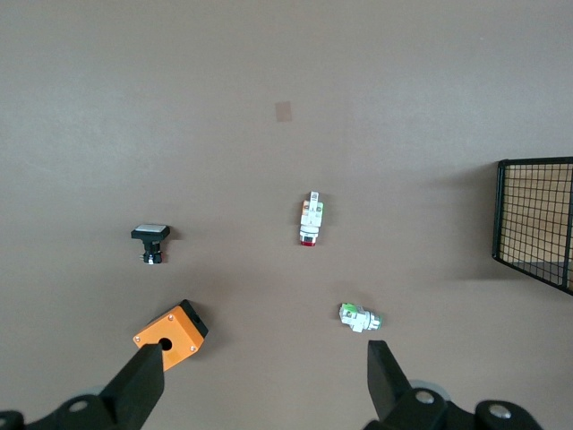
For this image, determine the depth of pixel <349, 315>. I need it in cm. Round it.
54 cm
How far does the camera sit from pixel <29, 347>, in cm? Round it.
60 cm
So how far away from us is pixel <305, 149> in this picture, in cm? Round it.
54 cm
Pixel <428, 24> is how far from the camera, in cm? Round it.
50 cm
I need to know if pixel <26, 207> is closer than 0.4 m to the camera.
No
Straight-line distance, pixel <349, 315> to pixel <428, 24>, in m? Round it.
0.45 m
